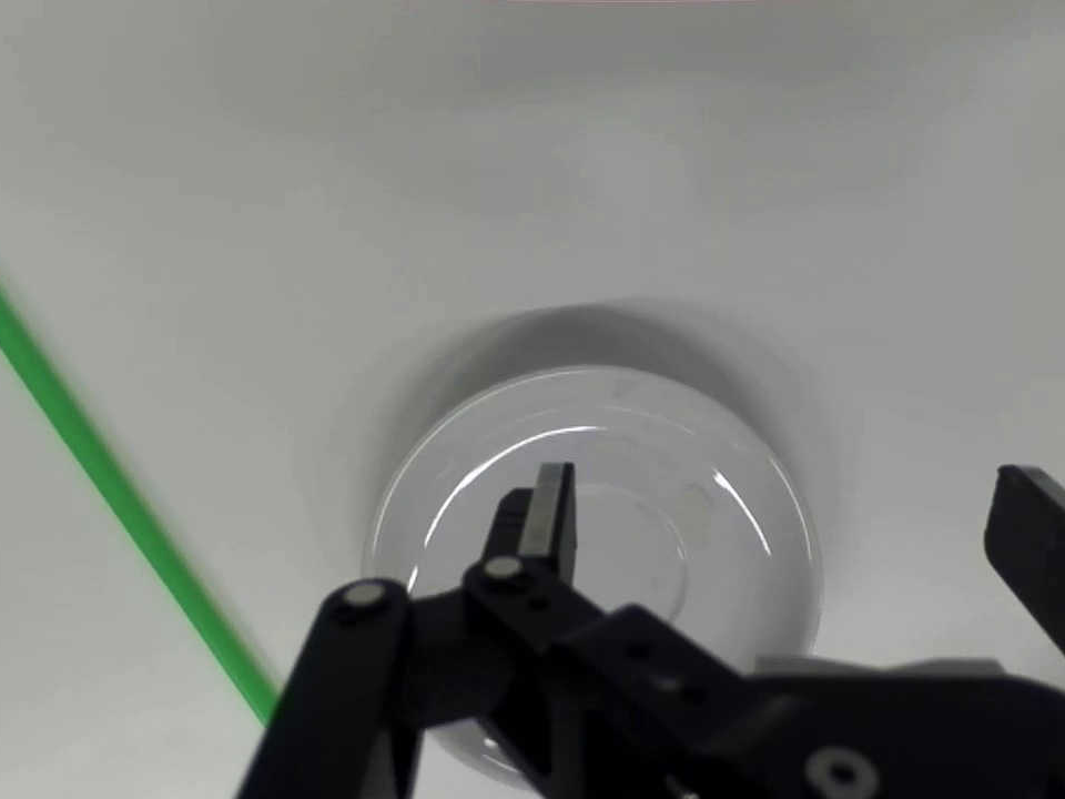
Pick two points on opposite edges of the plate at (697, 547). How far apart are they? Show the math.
Real size ≈ 13.9 cm
Opposite edges: (408, 456), (816, 549)
Apparent size = √((816 − 408)² + (549 − 456)²) = 418 px
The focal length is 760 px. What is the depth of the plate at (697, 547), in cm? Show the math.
Depth = focal length × real size / apparent size = 760 × 13.9 / 418 = 25.3 cm
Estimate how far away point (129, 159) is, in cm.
23.6
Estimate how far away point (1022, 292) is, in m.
0.242
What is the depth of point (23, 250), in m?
0.240
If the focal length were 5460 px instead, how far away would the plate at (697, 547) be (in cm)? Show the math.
Depth = focal length × real size / apparent size = 5460 × 13.9 / 418 = 181.6 cm
